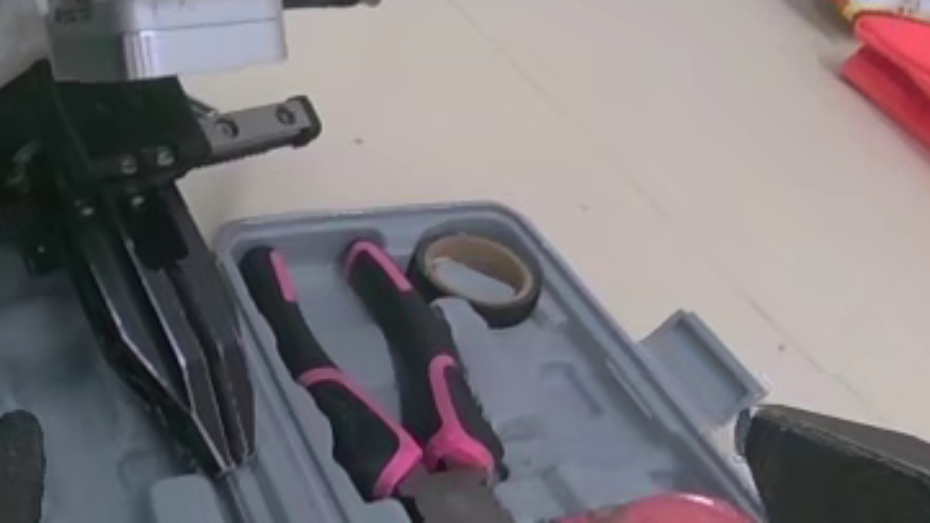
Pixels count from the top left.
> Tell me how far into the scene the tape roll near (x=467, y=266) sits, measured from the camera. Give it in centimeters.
34.9
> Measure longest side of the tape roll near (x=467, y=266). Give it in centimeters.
4.3
